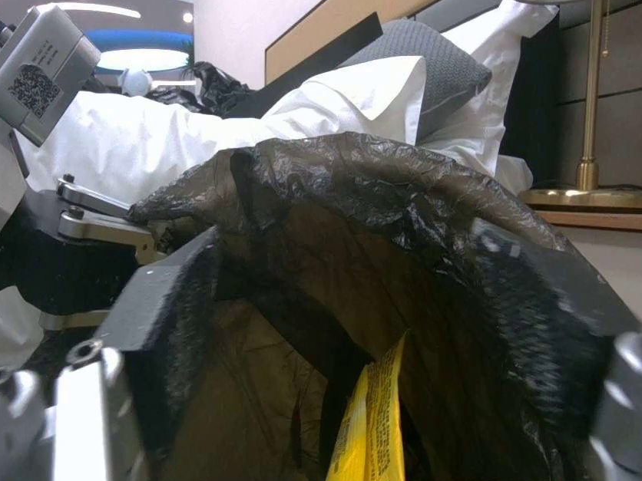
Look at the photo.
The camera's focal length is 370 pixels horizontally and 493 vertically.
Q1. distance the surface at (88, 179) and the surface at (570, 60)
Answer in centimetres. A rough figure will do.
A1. 91 cm

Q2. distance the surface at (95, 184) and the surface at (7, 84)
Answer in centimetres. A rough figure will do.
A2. 23 cm

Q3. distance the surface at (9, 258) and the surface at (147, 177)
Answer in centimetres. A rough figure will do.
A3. 22 cm

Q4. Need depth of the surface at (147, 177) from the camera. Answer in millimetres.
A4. 362 mm

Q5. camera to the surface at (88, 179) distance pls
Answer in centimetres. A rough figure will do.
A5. 35 cm

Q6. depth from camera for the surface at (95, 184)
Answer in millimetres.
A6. 354 mm

